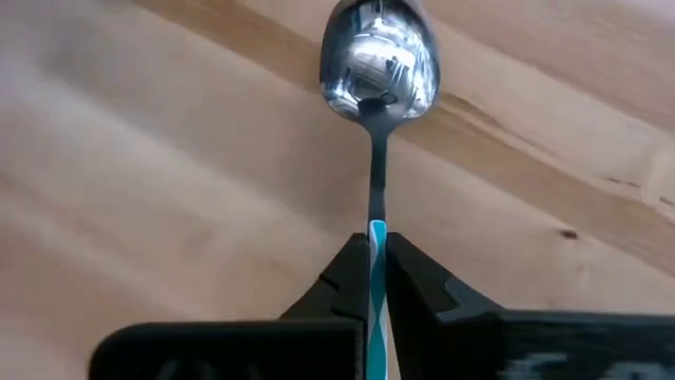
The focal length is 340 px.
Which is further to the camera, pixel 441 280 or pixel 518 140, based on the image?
pixel 518 140

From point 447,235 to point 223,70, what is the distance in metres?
0.10

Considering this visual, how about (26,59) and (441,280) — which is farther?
(26,59)

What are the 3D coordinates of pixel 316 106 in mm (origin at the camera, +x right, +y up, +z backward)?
(-10, 31, -127)

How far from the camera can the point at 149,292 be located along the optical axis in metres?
0.13

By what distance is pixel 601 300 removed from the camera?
0.399 feet

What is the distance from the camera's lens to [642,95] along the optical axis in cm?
12.0

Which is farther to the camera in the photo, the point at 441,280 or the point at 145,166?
the point at 145,166

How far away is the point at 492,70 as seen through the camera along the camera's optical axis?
0.12 meters

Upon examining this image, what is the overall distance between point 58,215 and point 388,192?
12.8 centimetres

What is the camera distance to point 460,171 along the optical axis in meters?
0.12

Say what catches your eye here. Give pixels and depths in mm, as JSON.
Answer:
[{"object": "blue-handled spoon", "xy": [377, 63], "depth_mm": 106}]

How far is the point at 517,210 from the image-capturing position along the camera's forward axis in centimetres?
12.3

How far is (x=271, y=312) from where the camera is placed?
5.05 inches

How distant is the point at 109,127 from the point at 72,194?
0.099 ft

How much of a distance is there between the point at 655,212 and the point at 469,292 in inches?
3.97

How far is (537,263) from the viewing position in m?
0.12

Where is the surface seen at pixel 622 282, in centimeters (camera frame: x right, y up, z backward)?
(10.0, -3.3, -12.1)
